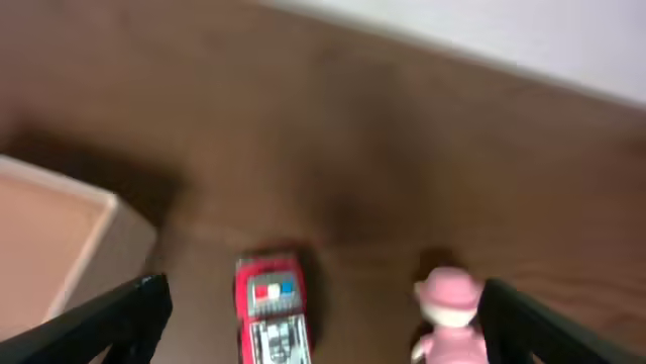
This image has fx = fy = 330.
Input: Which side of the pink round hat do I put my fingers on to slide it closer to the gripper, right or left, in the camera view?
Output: right
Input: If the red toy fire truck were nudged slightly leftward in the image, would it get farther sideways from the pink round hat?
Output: yes
